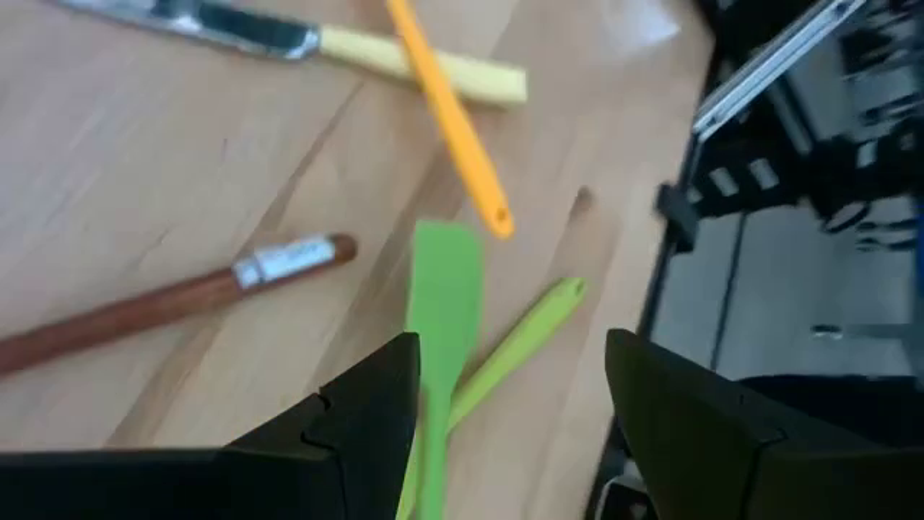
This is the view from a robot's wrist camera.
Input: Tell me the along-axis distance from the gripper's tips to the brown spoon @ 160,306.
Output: About 0.034 meters, forward only.
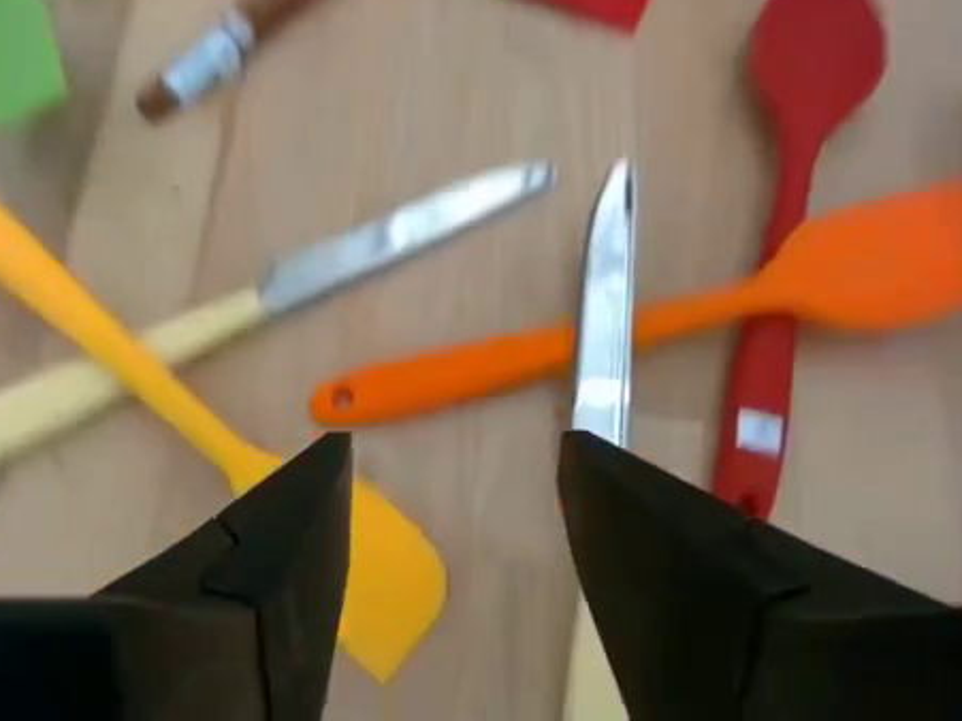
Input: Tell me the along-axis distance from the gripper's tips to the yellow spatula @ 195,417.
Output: About 0.087 meters, forward only.
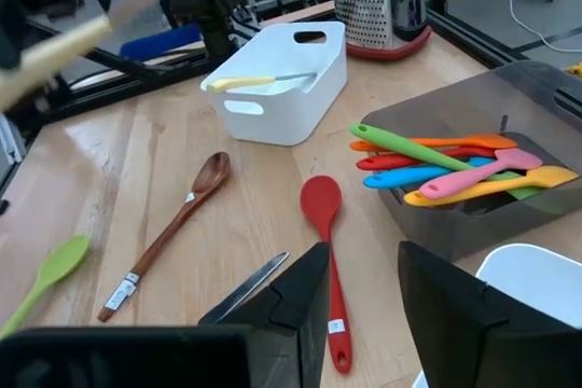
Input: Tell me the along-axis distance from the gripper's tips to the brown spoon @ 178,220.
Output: About 0.262 meters, forward only.
